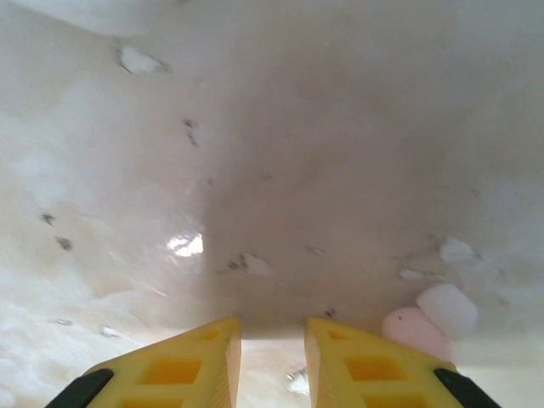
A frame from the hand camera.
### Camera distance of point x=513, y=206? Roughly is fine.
7 centimeters.

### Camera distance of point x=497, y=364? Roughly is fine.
9 centimeters.

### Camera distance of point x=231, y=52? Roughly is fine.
7 centimeters.

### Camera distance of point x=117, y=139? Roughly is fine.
8 centimeters.

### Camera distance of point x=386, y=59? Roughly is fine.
6 centimeters.

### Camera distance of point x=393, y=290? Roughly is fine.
8 centimeters.

